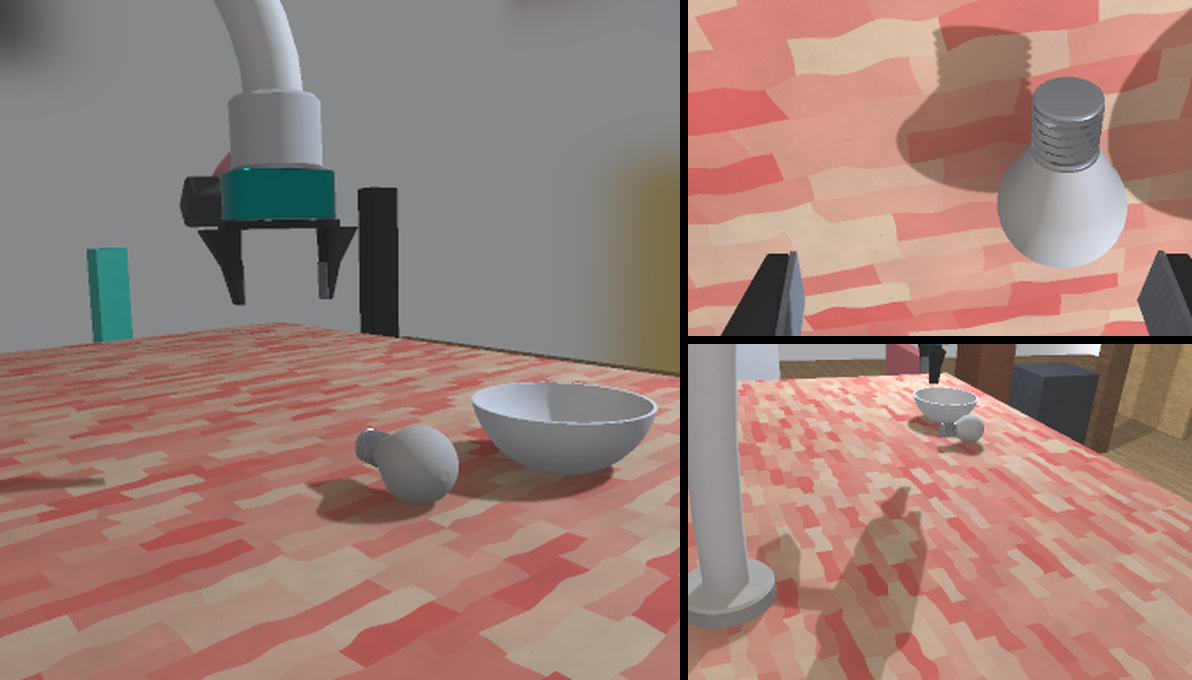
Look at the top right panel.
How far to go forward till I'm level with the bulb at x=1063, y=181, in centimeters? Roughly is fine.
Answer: 9 cm
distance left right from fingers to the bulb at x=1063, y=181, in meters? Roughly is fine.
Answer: right: 0.05 m
